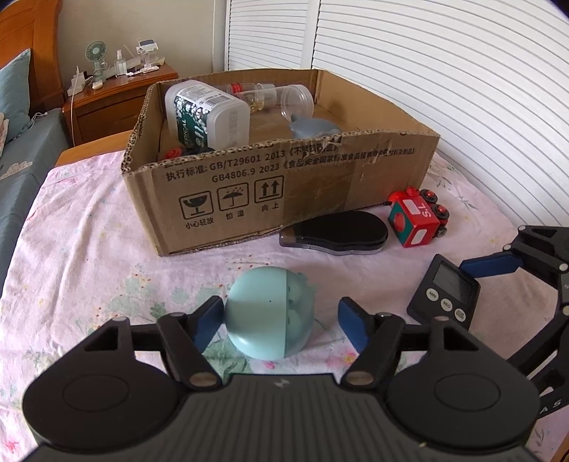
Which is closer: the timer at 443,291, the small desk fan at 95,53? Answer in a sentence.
For the timer at 443,291 versus the small desk fan at 95,53, closer to the camera is the timer.

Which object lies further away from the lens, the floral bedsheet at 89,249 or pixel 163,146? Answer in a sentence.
Of the floral bedsheet at 89,249 and pixel 163,146, the one farther from the camera is pixel 163,146.

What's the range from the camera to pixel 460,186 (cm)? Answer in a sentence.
From the viewpoint of this photo, pixel 460,186 is 27.5 cm away.

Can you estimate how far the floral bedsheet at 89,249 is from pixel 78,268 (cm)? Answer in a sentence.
Measured point to point, pixel 78,268 and the floral bedsheet at 89,249 are 2.1 cm apart.

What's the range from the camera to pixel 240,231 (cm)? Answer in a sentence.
The range from the camera to pixel 240,231 is 19.3 cm.

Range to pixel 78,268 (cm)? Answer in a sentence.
Measured from the camera, pixel 78,268 is 16.8 cm away.

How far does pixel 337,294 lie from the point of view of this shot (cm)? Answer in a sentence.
The estimated depth of pixel 337,294 from the camera is 17.4 cm.

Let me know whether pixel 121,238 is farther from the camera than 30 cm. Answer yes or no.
No

